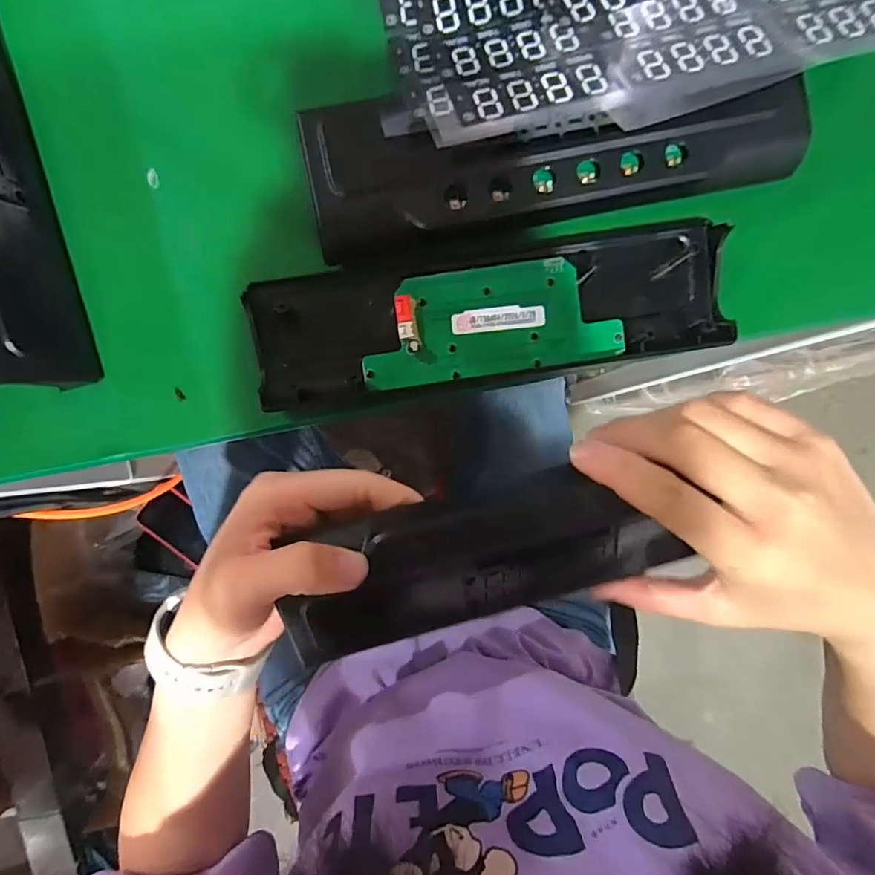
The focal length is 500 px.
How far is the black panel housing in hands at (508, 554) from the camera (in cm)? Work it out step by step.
Opposite edges: (278, 610), (637, 508)
Physical size ~ 17.9 cm
Size in the image = sqrt((637 - 278)**2 + (610 - 508)**2) = 373 px
Depth = focal length * physical size / size in the image = 500 * 17.9 / 373 = 24.0 cm
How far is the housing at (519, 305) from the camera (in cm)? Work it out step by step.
Opposite edges: (256, 354), (718, 274)
Physical size ~ 24.8 cm
Size in the image = sqrt((718 - 256)**2 + (354 - 274)**2) = 469 px
Depth = focal length * physical size / size in the image = 500 * 24.8 / 469 = 26.4 cm
